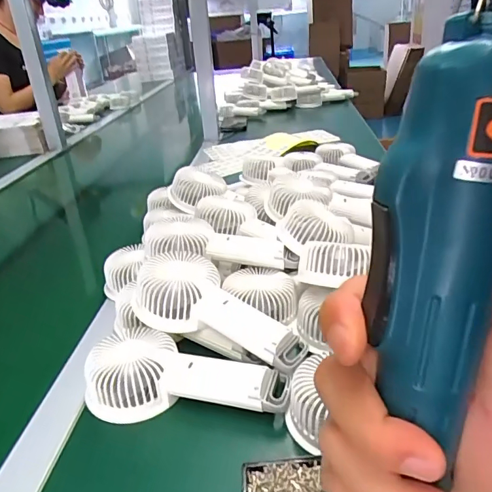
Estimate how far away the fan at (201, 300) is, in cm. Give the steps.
Edges: (134, 289), (307, 348)
Real size: about 17.6 cm
Size in pixels = sqrt((307 - 134)^2 + (348 - 289)^2) = 183 px
Focal length: about 450 px
Depth = focal length * real size / size in pixels = 450 * 17.6 / 183 = 43.3 cm
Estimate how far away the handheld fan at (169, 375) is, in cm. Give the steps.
Edges: (84, 374), (289, 378)
Real size: about 17.3 cm
Size in pixels = sqrt((289 - 84)^2 + (378 - 374)^2) = 205 px
Depth = focal length * real size / size in pixels = 450 * 17.3 / 205 = 38.0 cm
